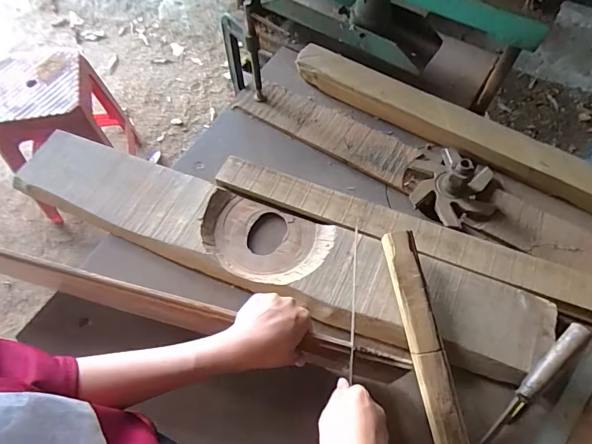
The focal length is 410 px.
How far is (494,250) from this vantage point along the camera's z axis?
1.976 feet

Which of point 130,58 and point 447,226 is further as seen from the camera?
point 130,58

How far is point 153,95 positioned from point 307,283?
1493 millimetres

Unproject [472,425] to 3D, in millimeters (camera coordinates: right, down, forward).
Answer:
(226, 262, 523)

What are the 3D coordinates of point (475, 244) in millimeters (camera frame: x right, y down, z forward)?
(267, 33, 609)

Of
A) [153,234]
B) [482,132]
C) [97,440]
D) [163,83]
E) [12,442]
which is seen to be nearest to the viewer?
[12,442]

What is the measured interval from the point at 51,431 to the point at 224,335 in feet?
0.555

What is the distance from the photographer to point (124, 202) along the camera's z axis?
2.115ft

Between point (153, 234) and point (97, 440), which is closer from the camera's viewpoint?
point (97, 440)

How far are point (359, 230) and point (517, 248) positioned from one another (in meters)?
0.241

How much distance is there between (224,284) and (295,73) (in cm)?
42.3

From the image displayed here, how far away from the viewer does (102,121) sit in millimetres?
1567

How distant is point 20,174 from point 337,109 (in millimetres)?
547

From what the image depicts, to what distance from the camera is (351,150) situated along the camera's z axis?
70.1 cm

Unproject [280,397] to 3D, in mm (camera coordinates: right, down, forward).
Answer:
(-20, 233, 541)

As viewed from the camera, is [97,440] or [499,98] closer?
[97,440]

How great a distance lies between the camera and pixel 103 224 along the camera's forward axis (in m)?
0.647

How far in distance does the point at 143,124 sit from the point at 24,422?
161.1 cm

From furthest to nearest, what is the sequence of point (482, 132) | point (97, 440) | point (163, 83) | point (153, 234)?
point (163, 83), point (482, 132), point (153, 234), point (97, 440)

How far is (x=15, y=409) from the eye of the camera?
0.253m

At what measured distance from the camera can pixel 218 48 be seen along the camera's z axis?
1900 millimetres

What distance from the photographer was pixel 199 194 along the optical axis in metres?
0.650

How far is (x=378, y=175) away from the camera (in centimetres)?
68.4
